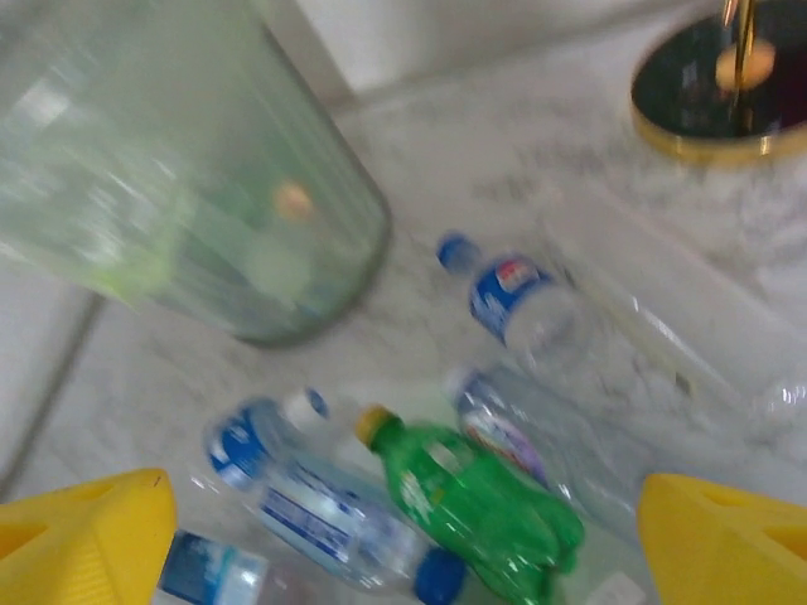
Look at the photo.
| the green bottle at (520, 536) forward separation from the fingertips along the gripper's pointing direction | 11.8 centimetres |
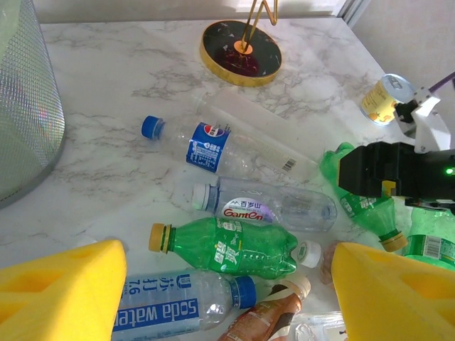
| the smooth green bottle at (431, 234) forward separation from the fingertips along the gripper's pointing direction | 21.7 centimetres |
